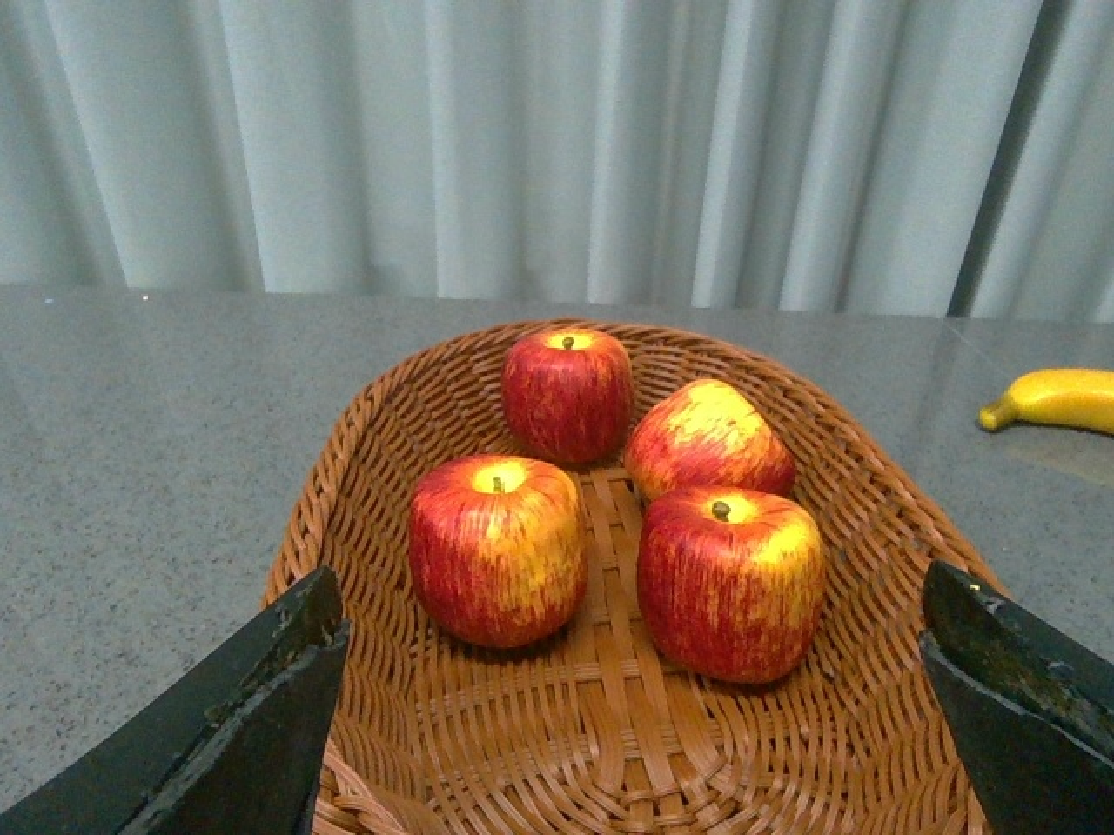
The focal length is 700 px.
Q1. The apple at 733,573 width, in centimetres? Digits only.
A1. 6.5

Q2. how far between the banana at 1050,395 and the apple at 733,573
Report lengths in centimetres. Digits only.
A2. 35.9

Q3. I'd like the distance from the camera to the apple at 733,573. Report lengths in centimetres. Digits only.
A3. 22.7

